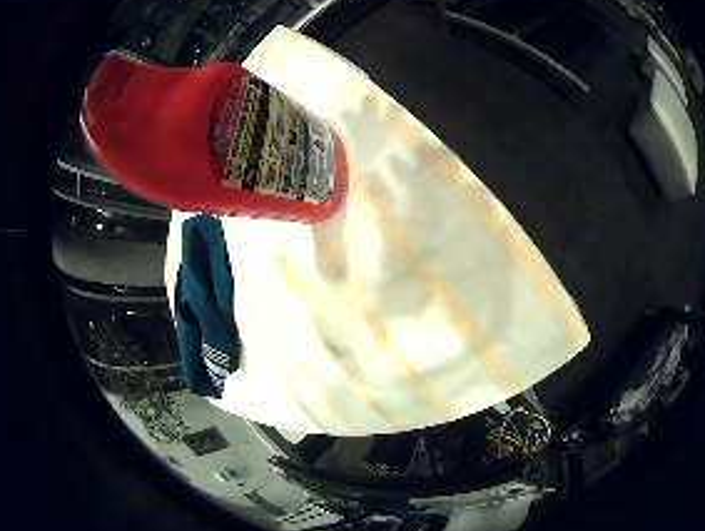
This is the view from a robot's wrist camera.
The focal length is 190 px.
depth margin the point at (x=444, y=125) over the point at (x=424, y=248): 46 cm
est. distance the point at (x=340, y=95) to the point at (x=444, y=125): 73 cm
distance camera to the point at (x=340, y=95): 16 cm
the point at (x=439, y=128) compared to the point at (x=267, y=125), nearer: The point at (x=267, y=125)
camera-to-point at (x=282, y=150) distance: 10 cm
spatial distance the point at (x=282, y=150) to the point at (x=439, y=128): 84 cm
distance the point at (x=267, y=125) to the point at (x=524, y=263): 20 cm
